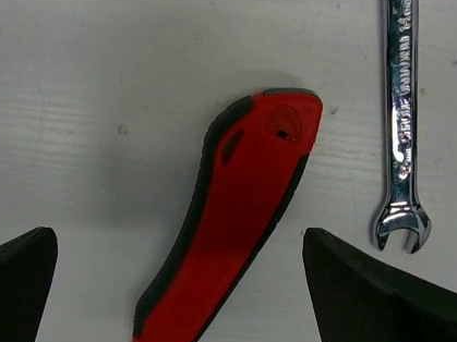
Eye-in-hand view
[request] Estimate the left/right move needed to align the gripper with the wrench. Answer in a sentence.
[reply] For the fingers to line up with the wrench, the hand should shift 87 millimetres right.
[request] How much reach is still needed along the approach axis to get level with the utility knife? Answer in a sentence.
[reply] For the fingertips to be even with the utility knife, the arm must advance 18 millimetres.
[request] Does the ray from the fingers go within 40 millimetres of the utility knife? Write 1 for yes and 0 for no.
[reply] 1
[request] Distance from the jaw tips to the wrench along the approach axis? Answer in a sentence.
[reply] The forward distance from the fingertips along the gripper's pointing direction to the wrench is 54 millimetres.
